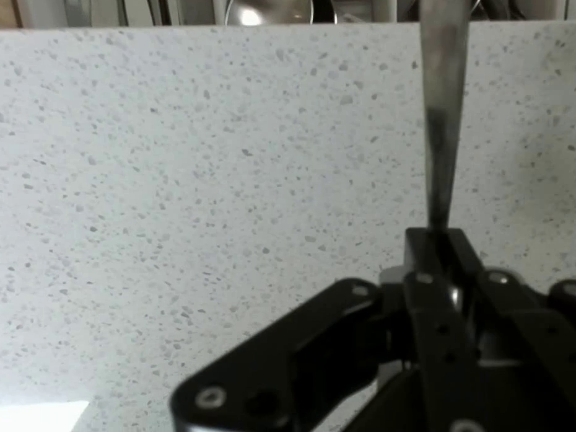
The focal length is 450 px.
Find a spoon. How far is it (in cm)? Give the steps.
Pixel: (264, 5)
Endpoints: (228, 5), (312, 5)
Apparent size = 312 - 228 = 84 px
True size ~ 5.5 cm
Depth = focal length * true size / apparent size = 450 * 5.5 / 84 = 29.5 cm
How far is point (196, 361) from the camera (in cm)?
25.0
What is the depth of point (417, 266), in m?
0.140
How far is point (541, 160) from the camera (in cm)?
23.1
